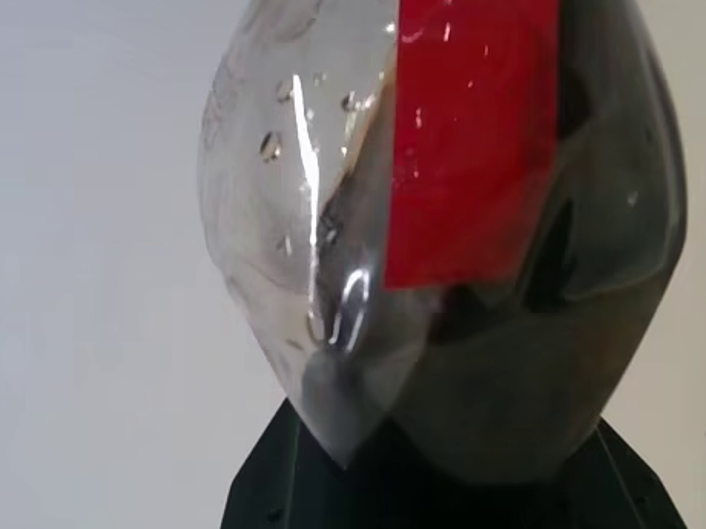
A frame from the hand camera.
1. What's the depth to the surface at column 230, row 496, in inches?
2.7 in
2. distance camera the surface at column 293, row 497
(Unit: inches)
2.5 in
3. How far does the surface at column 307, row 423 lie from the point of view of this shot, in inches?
2.7 in
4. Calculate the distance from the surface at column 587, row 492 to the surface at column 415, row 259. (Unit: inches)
1.3 in
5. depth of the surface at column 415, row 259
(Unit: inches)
2.3 in
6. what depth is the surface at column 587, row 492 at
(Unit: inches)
2.6 in
